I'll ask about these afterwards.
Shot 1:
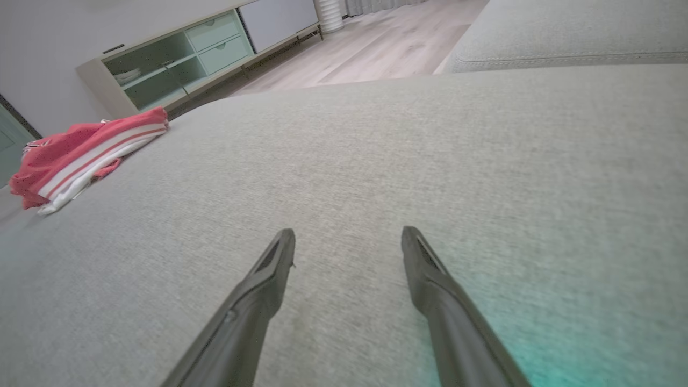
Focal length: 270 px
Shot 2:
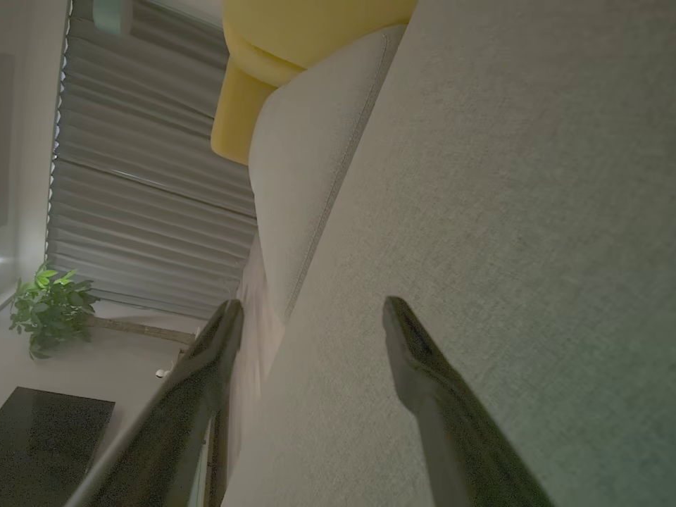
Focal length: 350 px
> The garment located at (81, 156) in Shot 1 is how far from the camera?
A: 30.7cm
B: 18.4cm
A
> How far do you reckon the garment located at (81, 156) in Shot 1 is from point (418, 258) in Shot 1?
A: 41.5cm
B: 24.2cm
A
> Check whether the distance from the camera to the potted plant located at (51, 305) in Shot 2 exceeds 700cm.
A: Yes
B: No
B
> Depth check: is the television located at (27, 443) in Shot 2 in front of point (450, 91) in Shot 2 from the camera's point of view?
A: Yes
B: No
B
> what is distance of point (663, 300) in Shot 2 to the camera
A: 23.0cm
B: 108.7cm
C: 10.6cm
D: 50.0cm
C
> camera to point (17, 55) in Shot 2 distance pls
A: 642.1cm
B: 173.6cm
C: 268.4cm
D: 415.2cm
C
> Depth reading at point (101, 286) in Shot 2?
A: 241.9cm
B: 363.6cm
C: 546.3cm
B
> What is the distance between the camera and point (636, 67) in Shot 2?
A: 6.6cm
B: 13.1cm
B
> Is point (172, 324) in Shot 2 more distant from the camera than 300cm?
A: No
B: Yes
B
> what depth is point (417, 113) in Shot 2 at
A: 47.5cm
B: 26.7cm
B
